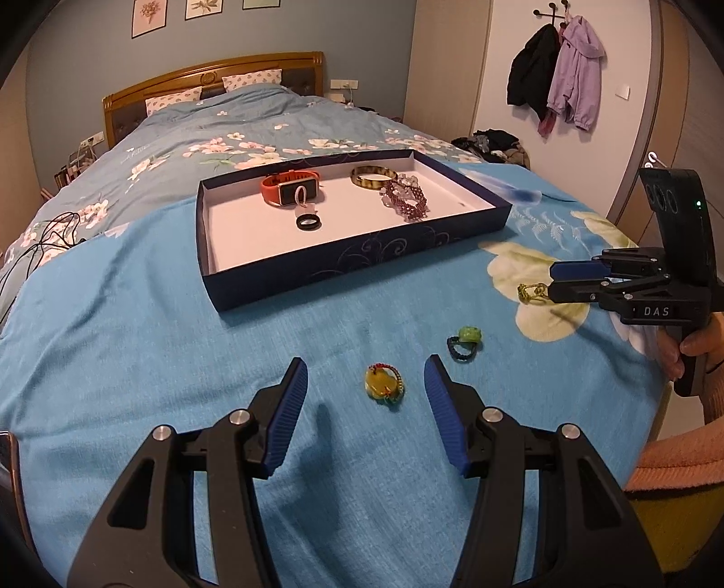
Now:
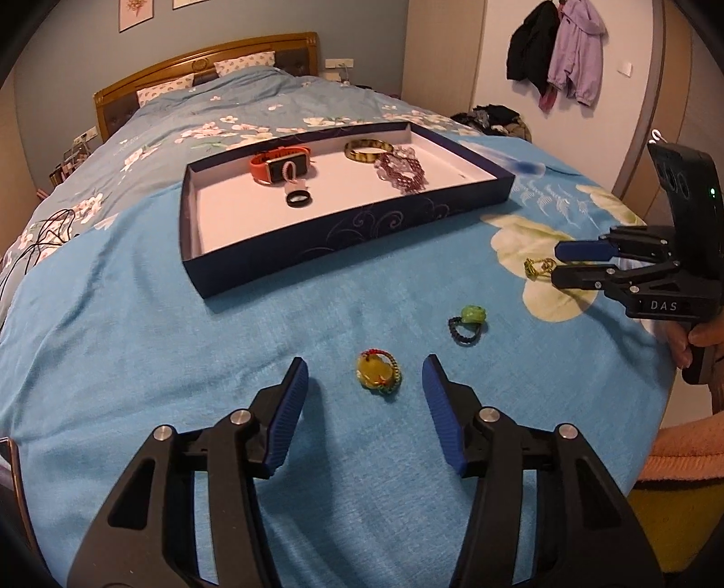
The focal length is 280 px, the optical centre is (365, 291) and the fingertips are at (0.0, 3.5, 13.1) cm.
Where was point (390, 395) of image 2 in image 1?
[394, 405]
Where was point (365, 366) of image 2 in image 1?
[372, 378]
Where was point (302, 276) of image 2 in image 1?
[313, 296]
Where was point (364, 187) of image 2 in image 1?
[369, 212]
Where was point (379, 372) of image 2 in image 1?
[385, 384]
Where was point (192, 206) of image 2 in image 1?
[205, 223]
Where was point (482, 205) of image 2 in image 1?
[480, 233]
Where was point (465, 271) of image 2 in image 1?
[463, 295]
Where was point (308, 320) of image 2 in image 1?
[319, 336]
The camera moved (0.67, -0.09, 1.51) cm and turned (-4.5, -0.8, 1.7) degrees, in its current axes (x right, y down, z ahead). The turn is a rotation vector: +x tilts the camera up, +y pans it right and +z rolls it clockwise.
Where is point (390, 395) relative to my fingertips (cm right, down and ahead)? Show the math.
Match in image 1: (394, 405)
Lens distortion: too large to triangulate
Estimated depth ≈ 12.5 cm
Right of the camera ≈ 1.2 cm
Down from the camera ≈ 4.9 cm
Offset = (right, down, depth) - fingertips = (1.2, 4.9, 12.5) - (0.0, 3.5, 13.1) = (1.2, 1.4, -0.6) cm
If I closed now, would that point be between the fingertips? maybe
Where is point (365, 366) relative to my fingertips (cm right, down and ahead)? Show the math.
Match in image 1: (372, 378)
Lens distortion: small
Without the rotation = (372, 378) rotated by (4.5, 0.8, -1.7) degrees = (378, 354)
Disparity in x = 378 - 365 = 13 px
Pixels from centre = 378 - 365 = 13 px
Depth = (focal length × move right - pixels from centre × move ahead) / disparity = (280 × 0.67 - 13 × 1.51) / 13 = (187.6 - 19.63) / 13 = 167.97 / 13 = 12.9 cm
Right of the camera = (x - centre x) × depth / focal length = (365 - 365) × 12.9 / 280 = 0.0 cm
Down from the camera = (y - centre y) × depth / focal length = (366 - 291) × 12.9 / 280 = 3.5 cm
Offset = (right, down, depth) - fingertips = (0.0, 3.5, 12.9) - (0.0, 3.5, 13.1) = (0.0, 0.0, -0.2) cm
If I closed now, would that point be between the fingertips? yes
